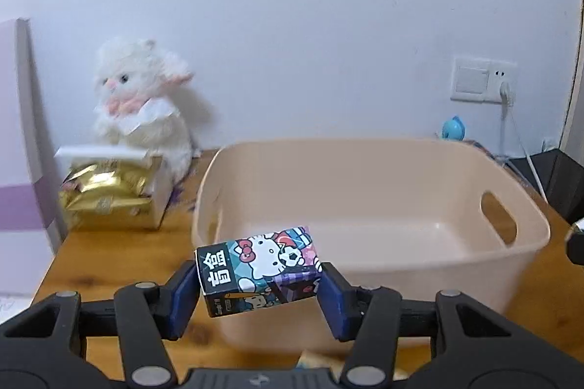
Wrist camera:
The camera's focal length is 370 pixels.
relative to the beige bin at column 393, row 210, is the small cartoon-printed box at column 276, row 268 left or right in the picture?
left
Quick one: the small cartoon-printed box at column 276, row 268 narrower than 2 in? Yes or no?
Yes
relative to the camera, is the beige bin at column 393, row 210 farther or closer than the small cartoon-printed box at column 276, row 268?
farther
